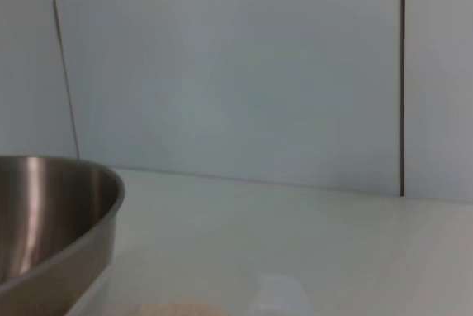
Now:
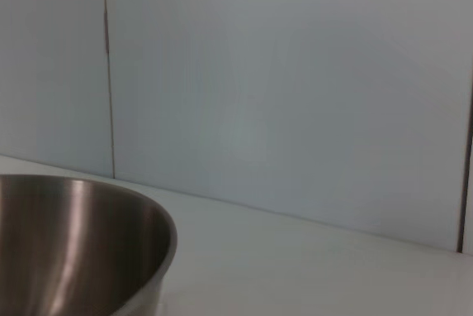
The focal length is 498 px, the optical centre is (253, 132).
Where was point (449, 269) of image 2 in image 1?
[391, 211]
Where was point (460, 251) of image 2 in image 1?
[402, 195]
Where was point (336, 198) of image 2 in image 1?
[289, 159]
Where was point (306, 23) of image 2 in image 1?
out of view
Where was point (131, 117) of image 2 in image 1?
[89, 101]
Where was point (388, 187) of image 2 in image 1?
[334, 144]
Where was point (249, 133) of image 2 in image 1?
[204, 106]
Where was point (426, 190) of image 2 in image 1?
[368, 143]
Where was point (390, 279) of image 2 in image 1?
[338, 224]
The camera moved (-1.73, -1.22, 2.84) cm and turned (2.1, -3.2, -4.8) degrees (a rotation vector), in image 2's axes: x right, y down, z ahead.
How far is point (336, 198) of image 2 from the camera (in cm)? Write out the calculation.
Same point in image 1: (289, 159)
Lens distortion: small
Corrected for the turn = (289, 159) rotated by (-2.1, 3.2, 4.8) degrees = (314, 182)
Shift in x = 314 − 336 = -22 px
Pixels from centre = 314 − 253 = 61 px
Depth = (focal length × move right − pixels from centre × move ahead) / shift = (498 × (-1.73) − 61 × 2.84) / (-22) = (-861.54 − 173.24) / (-22) = -1034.78 / (-22) = 47.0 cm
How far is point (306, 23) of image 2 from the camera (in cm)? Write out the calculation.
Same point in image 1: out of view, so can't triangulate
Depth by eye ≈ 45.5 cm
